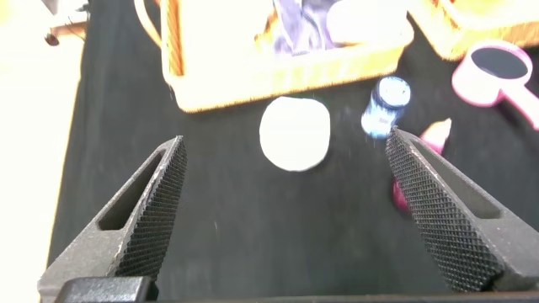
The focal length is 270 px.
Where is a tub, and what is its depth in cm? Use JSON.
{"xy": [294, 133], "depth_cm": 40.1}
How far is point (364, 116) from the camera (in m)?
0.417
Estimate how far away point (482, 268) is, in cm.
7.0
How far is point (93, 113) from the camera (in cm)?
46.1
